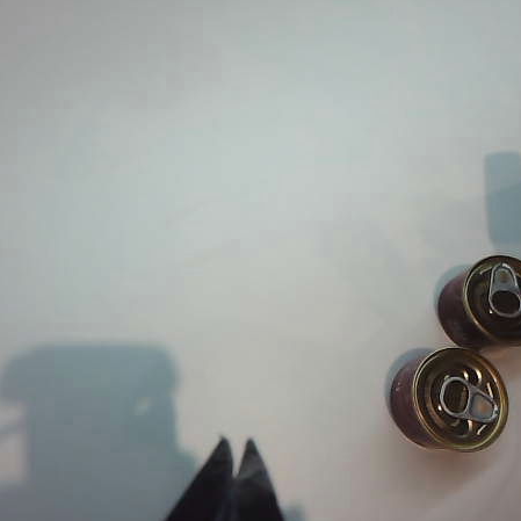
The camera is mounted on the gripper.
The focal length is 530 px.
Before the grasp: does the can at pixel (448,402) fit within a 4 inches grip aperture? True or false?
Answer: true
